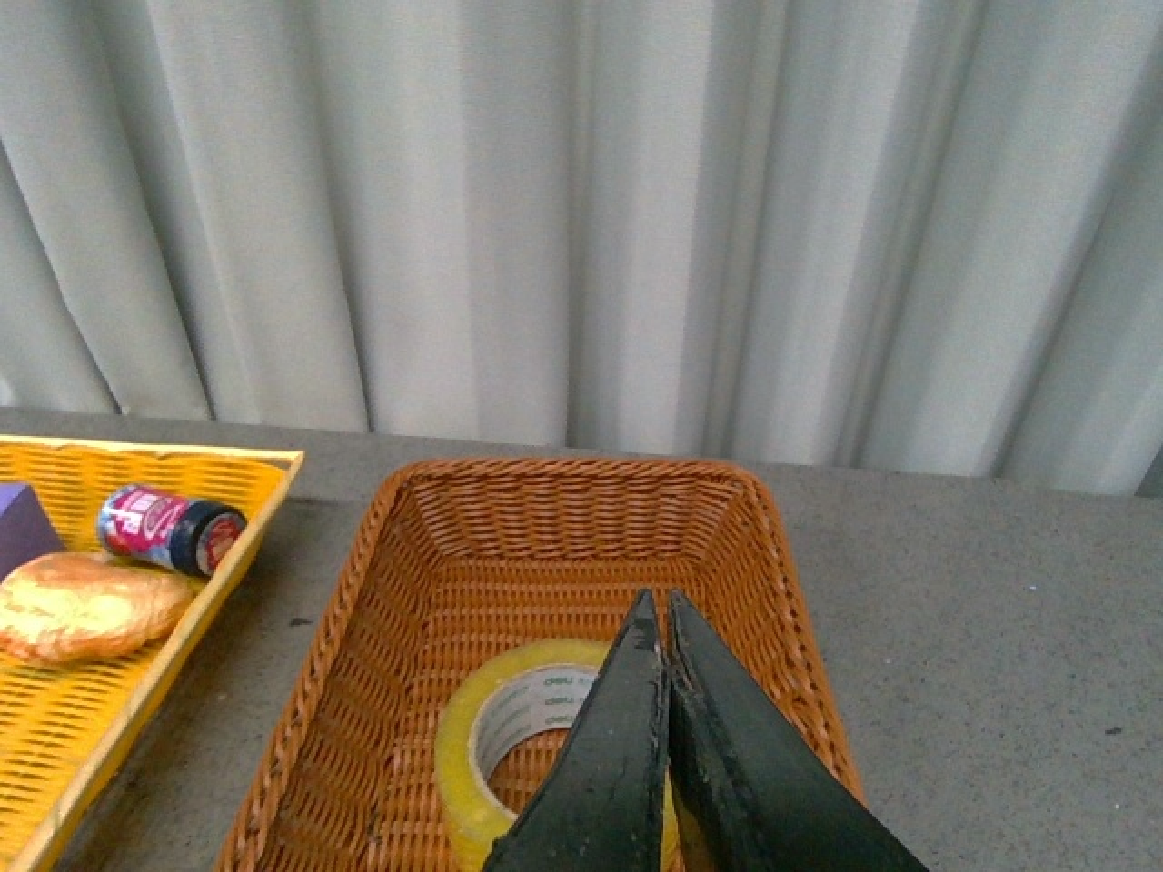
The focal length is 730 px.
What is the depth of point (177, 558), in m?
0.43
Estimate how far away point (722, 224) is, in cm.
52.3
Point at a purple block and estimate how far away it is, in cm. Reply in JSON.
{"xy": [29, 536], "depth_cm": 44.3}
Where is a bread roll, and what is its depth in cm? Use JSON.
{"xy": [69, 607], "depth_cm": 37.8}
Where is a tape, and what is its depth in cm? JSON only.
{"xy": [531, 691], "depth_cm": 34.1}
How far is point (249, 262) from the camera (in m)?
0.53
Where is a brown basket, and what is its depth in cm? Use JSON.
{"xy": [482, 558], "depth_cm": 47.7}
